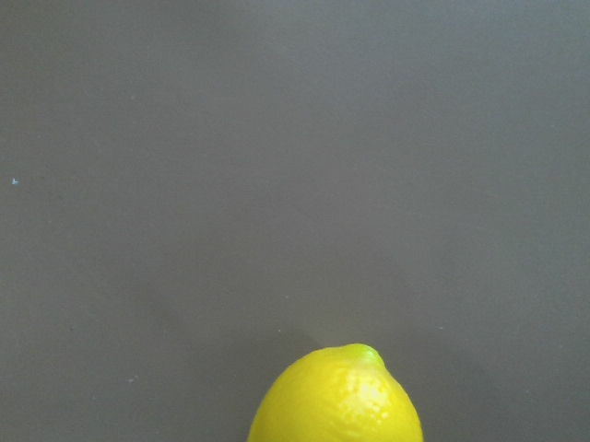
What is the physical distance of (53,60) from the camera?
199 mm

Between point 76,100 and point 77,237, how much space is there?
0.207 feet

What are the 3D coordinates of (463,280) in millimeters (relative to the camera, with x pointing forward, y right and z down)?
(199, 78, 26)

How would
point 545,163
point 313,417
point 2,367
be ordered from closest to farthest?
1. point 313,417
2. point 2,367
3. point 545,163

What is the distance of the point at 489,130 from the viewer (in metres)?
0.21

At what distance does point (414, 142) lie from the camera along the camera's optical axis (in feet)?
0.67

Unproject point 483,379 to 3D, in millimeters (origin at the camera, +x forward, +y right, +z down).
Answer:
(195, 86, 71)

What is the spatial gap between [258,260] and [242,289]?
0.049ft

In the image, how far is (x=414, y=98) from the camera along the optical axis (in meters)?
0.21

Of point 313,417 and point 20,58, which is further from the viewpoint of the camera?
point 20,58

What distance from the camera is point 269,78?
0.20 meters

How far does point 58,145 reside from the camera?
0.641 feet

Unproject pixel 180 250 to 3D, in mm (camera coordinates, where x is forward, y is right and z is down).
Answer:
(194, -52, 12)

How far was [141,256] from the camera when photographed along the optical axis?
0.632 feet

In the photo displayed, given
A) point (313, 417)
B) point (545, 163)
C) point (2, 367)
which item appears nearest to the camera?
point (313, 417)

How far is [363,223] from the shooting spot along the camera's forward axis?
19.9 cm

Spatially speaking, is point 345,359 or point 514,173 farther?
point 514,173

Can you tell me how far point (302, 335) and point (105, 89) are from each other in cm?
14.5

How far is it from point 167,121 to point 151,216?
4.5cm

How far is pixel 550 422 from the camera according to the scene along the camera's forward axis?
195 millimetres

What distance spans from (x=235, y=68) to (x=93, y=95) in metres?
0.07

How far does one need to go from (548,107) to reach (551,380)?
0.13 meters
